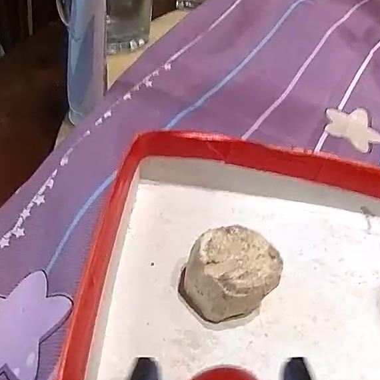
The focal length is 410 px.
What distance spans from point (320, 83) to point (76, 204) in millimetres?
212

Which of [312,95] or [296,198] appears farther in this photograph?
[312,95]

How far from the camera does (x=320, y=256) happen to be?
189 millimetres

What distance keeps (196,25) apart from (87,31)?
0.116m

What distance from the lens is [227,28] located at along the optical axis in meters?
0.333

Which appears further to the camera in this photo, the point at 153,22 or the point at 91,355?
the point at 153,22

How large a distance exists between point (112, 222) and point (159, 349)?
5.4cm

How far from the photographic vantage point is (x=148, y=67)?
30.0 centimetres

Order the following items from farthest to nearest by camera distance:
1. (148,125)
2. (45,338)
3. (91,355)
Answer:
1. (148,125)
2. (45,338)
3. (91,355)

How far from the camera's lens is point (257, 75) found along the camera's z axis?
313 mm

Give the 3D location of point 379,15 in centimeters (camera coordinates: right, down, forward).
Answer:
(19.9, -20.1, 38.8)

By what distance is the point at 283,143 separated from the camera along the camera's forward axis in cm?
25.8

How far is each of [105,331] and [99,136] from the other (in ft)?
0.431

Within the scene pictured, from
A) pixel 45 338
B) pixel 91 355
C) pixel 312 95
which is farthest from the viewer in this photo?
pixel 312 95

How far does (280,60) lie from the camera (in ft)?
1.056

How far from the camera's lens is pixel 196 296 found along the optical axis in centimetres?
15.7

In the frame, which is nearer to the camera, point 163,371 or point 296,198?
point 163,371

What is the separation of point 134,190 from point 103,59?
121mm

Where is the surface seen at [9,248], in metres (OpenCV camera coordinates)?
(-0.096, 0.028, 0.201)

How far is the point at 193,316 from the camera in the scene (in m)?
0.159

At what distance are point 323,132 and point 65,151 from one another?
0.566 ft

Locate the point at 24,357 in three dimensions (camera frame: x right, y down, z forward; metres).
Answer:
(-0.074, 0.070, 0.157)

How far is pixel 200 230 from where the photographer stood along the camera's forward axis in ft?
0.630
